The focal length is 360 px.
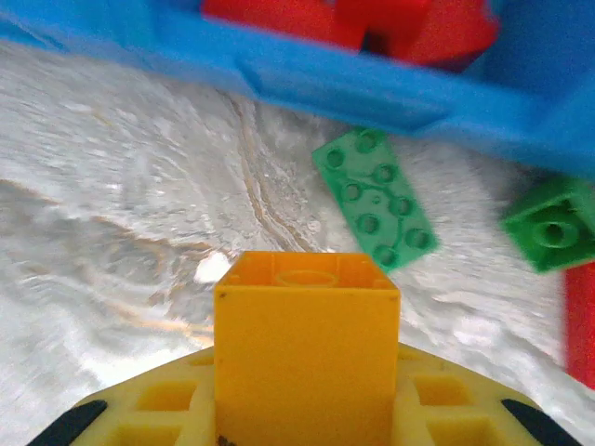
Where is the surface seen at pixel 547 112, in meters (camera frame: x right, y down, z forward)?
(0.077, -0.034, 0.111)

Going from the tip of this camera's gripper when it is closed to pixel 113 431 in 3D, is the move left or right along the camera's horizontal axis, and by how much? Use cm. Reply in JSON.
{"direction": "left", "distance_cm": 2.9}

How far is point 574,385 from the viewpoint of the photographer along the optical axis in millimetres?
180

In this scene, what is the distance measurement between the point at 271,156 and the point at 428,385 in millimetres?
132

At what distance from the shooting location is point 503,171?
17.5 centimetres

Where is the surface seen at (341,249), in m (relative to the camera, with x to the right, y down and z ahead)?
(0.021, 0.013, 0.179)

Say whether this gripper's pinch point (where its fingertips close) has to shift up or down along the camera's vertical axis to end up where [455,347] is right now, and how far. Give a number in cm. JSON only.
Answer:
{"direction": "down", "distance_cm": 2.6}

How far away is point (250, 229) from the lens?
0.180 m

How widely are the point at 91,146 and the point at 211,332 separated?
111 millimetres

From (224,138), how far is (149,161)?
0.039m

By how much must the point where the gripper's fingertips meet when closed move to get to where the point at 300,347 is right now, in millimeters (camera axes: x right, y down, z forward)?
(-1, -15, -34)

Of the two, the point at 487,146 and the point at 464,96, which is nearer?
the point at 464,96

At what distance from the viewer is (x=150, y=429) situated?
0.056m

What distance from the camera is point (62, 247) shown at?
183 millimetres

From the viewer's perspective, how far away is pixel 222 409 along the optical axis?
0.061 metres

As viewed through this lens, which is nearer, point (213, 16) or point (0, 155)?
point (213, 16)

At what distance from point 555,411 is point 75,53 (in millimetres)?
298

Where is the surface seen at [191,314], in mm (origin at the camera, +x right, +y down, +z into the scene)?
(-54, 46, 183)

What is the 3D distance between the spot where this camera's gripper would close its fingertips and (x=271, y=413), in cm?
3.5

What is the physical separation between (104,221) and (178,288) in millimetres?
50

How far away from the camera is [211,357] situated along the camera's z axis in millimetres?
81

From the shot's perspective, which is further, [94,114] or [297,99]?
[94,114]

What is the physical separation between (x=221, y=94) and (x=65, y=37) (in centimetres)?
6.7

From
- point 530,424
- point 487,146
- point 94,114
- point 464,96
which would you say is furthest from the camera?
point 94,114

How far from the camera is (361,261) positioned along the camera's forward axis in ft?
0.290

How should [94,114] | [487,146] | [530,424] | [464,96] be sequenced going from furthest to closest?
1. [94,114]
2. [487,146]
3. [464,96]
4. [530,424]

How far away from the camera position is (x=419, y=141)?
17.5cm
